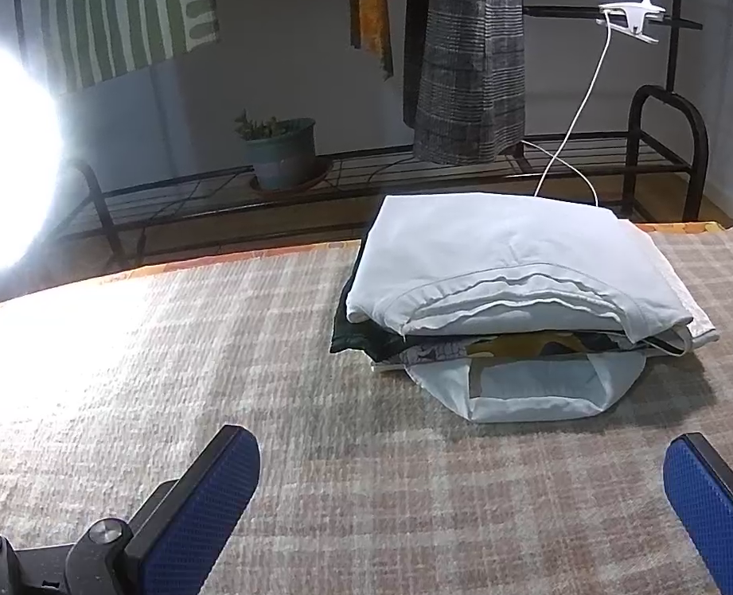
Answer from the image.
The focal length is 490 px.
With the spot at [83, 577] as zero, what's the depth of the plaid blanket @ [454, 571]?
6.8 inches.
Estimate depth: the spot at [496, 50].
24.7 inches.
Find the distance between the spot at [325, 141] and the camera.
56.7 inches.
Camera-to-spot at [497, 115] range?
27.3 inches.
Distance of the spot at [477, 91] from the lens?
24.7 inches.
